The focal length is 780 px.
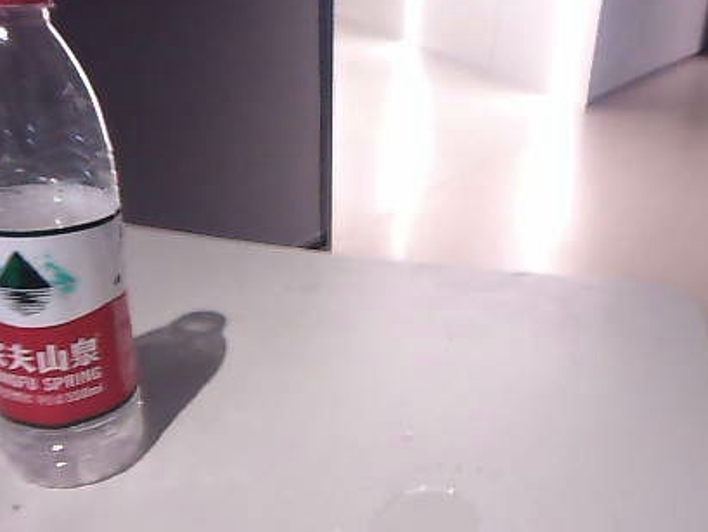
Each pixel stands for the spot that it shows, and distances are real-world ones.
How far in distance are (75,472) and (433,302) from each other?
0.286 m

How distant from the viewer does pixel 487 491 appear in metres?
0.376

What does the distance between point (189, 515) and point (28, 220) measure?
146 mm

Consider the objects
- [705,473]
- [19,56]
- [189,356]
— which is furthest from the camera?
[189,356]

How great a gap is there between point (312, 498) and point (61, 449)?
0.115 metres

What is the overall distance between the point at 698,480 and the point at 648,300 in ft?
0.722

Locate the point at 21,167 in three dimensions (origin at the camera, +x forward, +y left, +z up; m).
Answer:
(0.315, 0.128, 0.038)

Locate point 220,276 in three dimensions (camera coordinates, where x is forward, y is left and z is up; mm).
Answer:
(609, 102, -8)

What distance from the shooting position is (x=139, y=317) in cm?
54.1

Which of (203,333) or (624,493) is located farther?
(203,333)

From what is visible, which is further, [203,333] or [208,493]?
[203,333]

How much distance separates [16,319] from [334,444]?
0.544 feet

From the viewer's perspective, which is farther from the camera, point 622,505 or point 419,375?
point 419,375

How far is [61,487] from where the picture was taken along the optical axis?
0.376 m

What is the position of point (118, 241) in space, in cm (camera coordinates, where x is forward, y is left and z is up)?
(35.4, 10.3, 1.0)

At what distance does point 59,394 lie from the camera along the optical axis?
347 mm

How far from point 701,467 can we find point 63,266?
32.2cm

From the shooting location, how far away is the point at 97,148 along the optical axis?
0.332 meters

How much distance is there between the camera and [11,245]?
320 millimetres

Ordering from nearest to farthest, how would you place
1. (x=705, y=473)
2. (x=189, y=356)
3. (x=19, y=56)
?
(x=19, y=56), (x=705, y=473), (x=189, y=356)

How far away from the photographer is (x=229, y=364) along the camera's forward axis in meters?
0.485

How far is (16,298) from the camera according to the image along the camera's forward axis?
0.330 m

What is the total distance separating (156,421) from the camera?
0.428 meters
